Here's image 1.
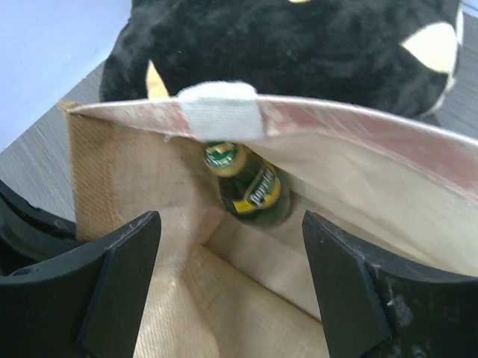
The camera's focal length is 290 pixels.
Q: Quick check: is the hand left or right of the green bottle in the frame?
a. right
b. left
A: b.
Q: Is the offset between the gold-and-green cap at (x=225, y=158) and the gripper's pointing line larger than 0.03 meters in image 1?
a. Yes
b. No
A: b.
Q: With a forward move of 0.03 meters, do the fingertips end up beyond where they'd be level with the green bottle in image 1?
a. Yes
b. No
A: b.
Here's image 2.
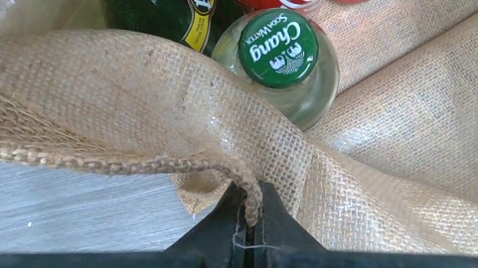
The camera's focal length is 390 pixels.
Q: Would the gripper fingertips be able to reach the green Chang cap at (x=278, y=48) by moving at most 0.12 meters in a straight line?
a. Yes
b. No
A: a.
